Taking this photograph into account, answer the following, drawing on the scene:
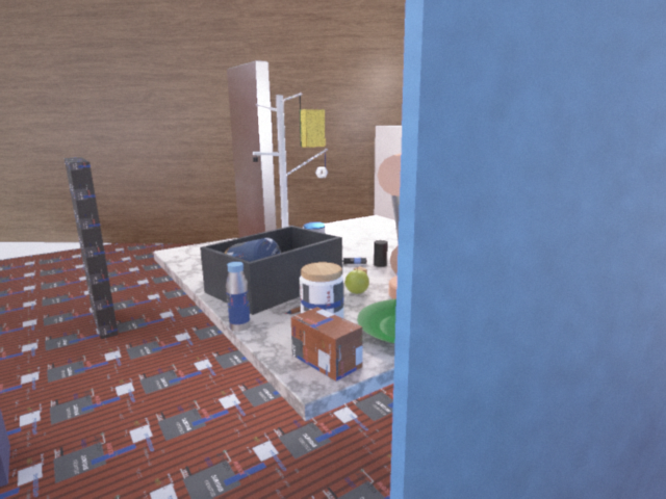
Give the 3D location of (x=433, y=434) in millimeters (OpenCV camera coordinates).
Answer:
(108, 199, 471)

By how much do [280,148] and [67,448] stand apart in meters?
1.539

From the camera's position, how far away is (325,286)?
0.848m

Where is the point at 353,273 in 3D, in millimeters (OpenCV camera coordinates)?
(49, 59, 1064)

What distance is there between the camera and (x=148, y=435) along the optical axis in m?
1.876

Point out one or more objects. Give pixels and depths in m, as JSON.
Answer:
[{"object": "box", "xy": [327, 342], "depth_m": 0.714}, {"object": "sponge", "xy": [311, 128], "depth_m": 1.236}, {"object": "bottle", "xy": [237, 297], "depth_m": 0.876}, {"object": "jar", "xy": [322, 288], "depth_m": 0.848}]

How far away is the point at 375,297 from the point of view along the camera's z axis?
1058 mm

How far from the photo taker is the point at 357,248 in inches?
57.60

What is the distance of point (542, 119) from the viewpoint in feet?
1.480

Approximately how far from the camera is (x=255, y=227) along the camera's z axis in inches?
96.47

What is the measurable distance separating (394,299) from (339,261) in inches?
8.68

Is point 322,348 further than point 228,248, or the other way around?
point 228,248

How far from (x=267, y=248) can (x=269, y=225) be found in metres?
1.342

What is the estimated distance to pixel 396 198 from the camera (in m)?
0.988

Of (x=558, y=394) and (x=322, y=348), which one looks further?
(x=322, y=348)

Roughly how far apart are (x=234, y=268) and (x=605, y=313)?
2.089ft

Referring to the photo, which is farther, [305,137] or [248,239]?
[305,137]

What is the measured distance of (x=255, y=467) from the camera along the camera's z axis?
1.694 m
